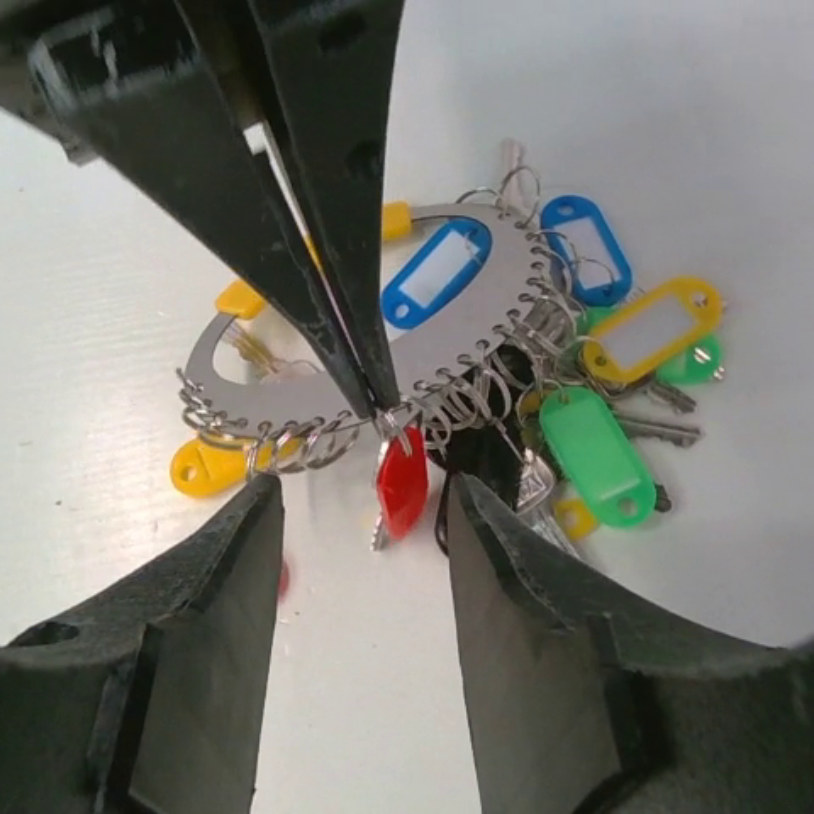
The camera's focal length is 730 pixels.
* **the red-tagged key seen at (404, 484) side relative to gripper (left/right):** right
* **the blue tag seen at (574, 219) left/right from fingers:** right by 7.7cm
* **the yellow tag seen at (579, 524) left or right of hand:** right
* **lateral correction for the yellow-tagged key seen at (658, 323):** right by 9.7cm
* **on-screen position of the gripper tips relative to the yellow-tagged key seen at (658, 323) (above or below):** below
